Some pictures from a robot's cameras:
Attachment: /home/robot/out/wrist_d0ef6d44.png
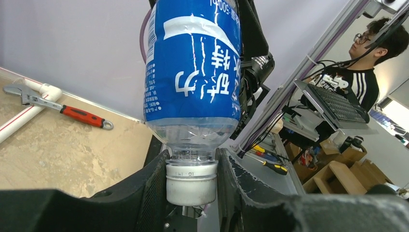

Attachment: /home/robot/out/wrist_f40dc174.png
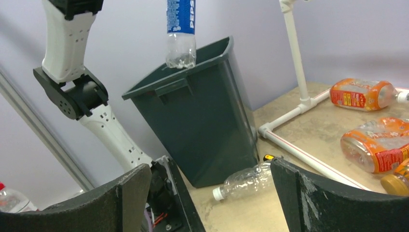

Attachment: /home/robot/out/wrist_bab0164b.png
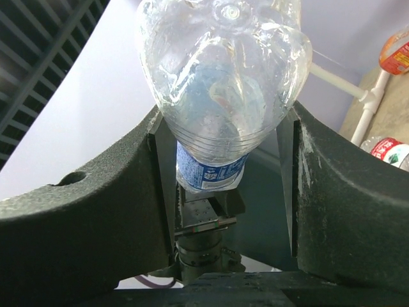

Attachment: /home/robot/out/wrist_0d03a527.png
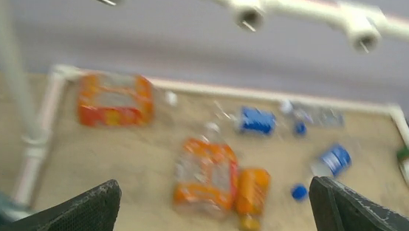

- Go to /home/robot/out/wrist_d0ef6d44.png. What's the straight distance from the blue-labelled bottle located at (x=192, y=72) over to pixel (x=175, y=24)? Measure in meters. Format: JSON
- {"value_m": 0.029}
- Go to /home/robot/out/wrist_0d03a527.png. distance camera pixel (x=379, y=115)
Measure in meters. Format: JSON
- {"value_m": 0.861}
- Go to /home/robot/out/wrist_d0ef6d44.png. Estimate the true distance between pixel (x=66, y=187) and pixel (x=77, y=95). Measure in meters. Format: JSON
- {"value_m": 0.369}
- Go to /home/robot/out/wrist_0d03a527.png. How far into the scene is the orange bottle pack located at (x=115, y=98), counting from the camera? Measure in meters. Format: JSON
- {"value_m": 0.642}
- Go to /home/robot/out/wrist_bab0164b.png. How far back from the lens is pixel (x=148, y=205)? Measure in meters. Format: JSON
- {"value_m": 0.092}
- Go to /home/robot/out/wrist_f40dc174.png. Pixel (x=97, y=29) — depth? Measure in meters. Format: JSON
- {"value_m": 0.679}
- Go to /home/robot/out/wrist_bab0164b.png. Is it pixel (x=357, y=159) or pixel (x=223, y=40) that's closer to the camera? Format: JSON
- {"value": "pixel (x=357, y=159)"}
